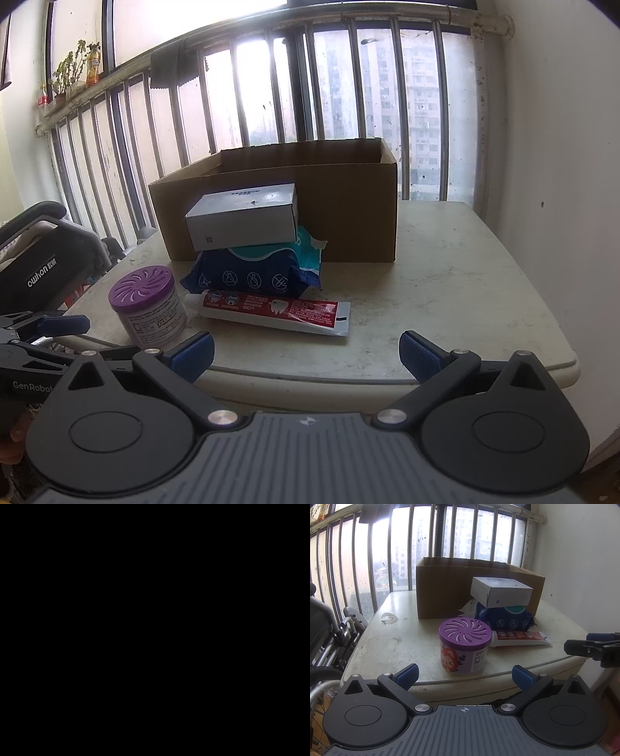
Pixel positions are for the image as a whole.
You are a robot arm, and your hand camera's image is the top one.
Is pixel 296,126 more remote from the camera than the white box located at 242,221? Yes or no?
yes
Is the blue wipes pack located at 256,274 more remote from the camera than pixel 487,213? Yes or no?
no
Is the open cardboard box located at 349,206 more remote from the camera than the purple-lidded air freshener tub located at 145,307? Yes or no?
yes
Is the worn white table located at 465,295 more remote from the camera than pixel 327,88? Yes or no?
no
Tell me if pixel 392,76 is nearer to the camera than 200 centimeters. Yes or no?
yes
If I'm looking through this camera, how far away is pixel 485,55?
Its depth is about 80.6 centimeters.
